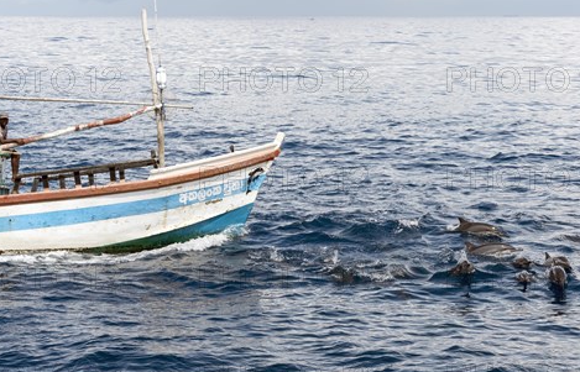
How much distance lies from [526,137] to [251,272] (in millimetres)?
25063

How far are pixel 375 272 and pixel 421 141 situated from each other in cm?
2134

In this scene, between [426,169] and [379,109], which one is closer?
[426,169]

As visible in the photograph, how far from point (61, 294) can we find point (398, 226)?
10.1 meters

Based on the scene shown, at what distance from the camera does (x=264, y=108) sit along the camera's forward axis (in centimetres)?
5487

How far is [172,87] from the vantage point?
2578 inches

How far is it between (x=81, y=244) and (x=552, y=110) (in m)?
37.7

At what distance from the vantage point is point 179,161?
3795cm

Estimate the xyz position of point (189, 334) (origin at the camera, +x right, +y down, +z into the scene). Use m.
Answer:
(-2.11, 3.12, 19.01)

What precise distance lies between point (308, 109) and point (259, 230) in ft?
93.2

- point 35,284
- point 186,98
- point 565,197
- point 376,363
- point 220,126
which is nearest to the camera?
point 376,363

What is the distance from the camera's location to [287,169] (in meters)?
36.2

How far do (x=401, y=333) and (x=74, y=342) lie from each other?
6732 mm

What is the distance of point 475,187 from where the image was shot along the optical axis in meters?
32.7

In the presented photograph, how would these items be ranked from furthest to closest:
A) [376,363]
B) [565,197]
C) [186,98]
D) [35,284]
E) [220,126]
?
[186,98]
[220,126]
[565,197]
[35,284]
[376,363]

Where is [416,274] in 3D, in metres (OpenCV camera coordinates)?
(3.16, 2.23, 22.49)

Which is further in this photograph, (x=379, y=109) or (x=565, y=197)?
(x=379, y=109)

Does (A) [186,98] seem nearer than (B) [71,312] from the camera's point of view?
No

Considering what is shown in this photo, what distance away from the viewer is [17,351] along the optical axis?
708 inches

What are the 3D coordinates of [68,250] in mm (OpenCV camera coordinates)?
(-5854, 1704, 24057)

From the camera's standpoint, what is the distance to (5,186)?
79.6 feet

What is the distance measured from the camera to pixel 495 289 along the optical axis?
69.9ft

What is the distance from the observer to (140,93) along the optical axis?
6141cm
